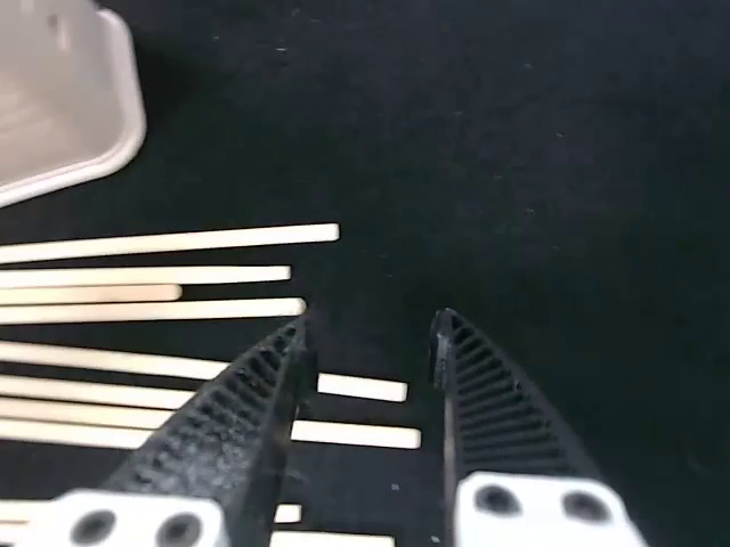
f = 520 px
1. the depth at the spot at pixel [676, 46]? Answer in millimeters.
175 millimeters
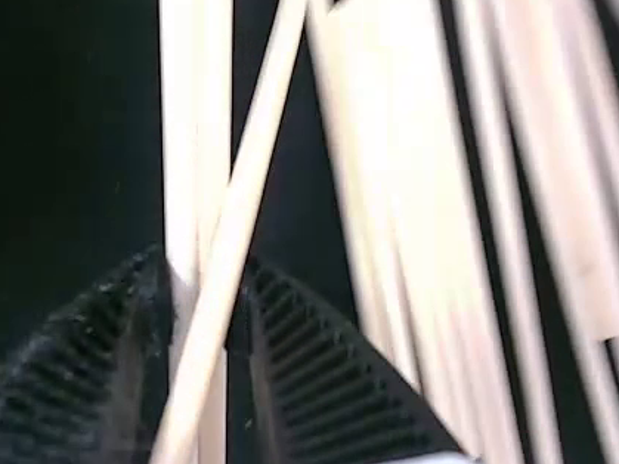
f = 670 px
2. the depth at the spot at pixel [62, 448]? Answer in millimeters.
84 millimeters
